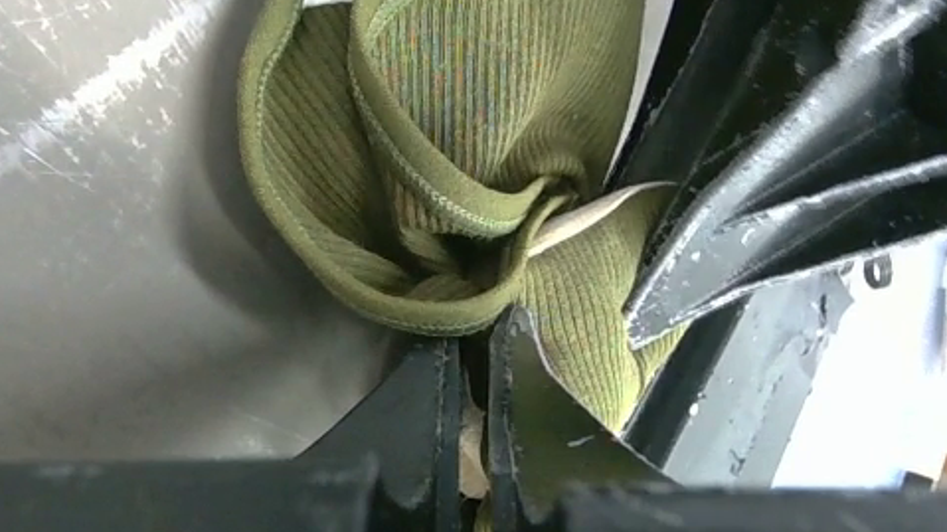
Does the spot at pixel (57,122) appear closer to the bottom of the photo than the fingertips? No.
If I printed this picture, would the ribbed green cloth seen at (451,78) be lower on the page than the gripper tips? No.
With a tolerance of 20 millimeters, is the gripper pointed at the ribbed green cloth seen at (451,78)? No.
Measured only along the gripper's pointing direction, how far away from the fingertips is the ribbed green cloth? 24 millimeters.
